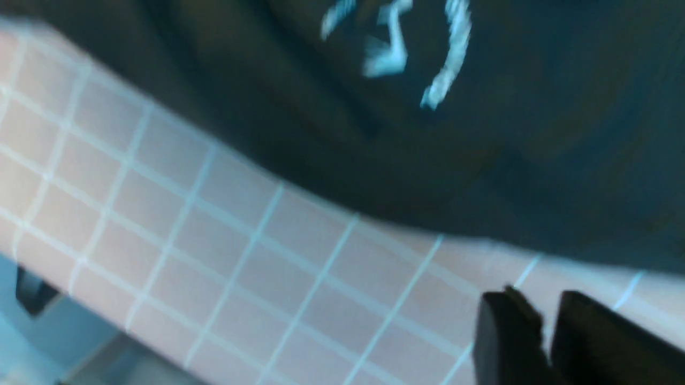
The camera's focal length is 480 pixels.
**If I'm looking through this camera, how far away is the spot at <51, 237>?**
31.4 centimetres

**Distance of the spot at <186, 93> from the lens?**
27.3 centimetres

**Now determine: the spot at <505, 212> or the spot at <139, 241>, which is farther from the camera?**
the spot at <139, 241>

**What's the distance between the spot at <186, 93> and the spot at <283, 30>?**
6.6 centimetres

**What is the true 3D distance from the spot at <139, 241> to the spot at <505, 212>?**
21.9 centimetres

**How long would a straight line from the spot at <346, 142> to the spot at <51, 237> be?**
20.5 centimetres

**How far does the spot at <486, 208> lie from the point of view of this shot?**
25.4 centimetres

